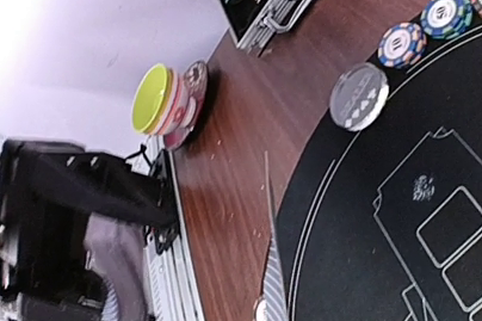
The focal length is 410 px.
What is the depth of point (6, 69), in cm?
62.4
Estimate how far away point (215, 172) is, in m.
0.530
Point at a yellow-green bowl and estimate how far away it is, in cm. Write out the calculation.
Pixel: (155, 85)
Endpoints: (138, 130), (163, 64)
Span in the image = sqrt((163 - 138)^2 + (130 - 64)^2) = 71 px
Physical span ≈ 11.1 cm
Depth = focal length * physical span / span in the image = 410 * 11.1 / 71 = 64.1 cm
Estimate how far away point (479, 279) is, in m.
0.216
